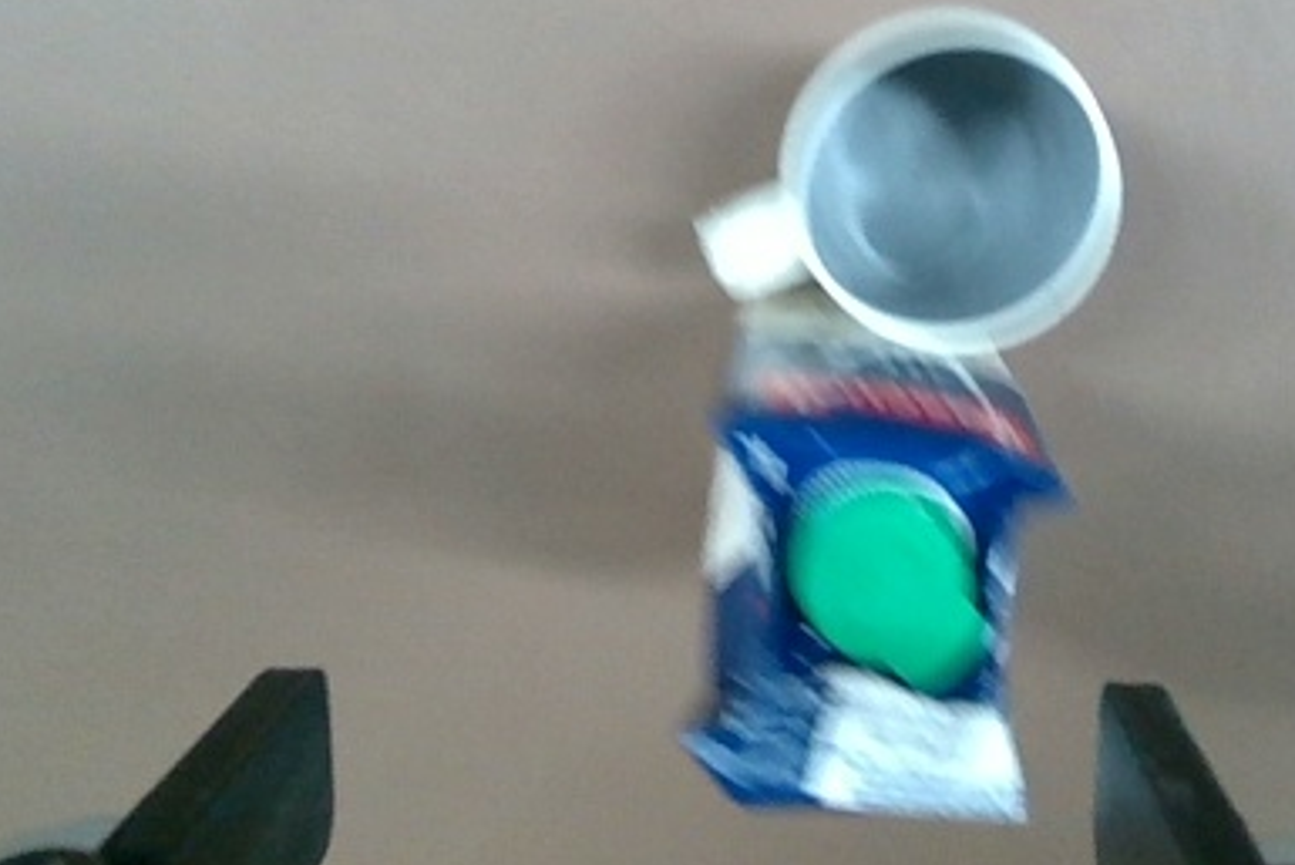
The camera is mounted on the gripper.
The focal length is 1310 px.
### To pick up the round green cap, how wide is it across?
around 0.04 metres

### distance camera the round green cap
around 0.26 metres

